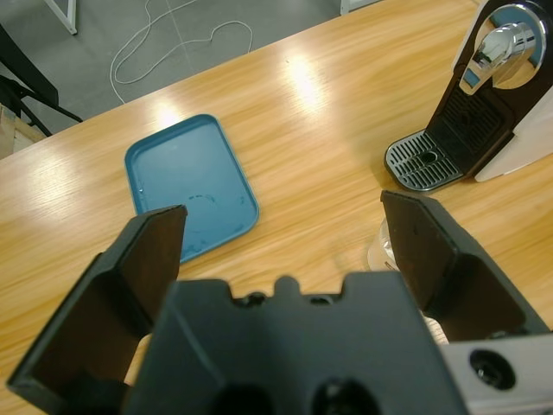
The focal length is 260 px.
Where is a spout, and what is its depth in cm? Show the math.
Pixel: (497, 47)
Edge pixels: (480, 44), (512, 73)
Apparent size = √((512 - 480)² + (73 - 44)²) = 43 px
Actual size ≈ 3.5 cm
Distance = focal length · actual size / apparent size = 260 · 3.5 / 43 = 21.2 cm
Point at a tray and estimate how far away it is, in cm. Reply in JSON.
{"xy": [192, 186], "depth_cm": 40.1}
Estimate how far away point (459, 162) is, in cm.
32.3
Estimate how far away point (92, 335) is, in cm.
6.7
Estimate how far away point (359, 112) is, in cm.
41.2
